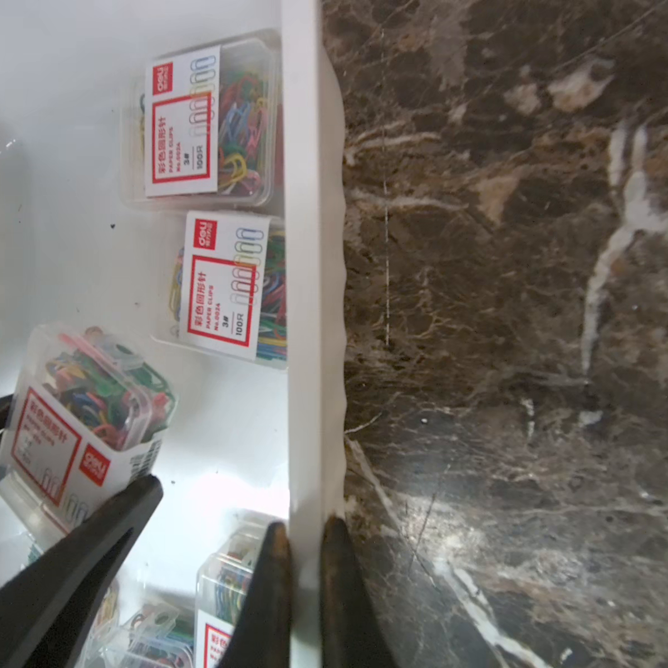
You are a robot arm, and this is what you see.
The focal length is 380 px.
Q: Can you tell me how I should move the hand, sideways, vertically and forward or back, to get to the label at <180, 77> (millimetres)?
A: left: 48; up: 105; forward: 101
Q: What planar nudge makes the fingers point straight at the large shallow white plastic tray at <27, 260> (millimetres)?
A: left: 163; up: 26
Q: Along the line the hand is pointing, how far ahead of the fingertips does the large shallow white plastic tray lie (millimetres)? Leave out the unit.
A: 147
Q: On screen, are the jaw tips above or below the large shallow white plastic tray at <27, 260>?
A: below
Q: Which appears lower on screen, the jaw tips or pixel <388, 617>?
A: pixel <388, 617>
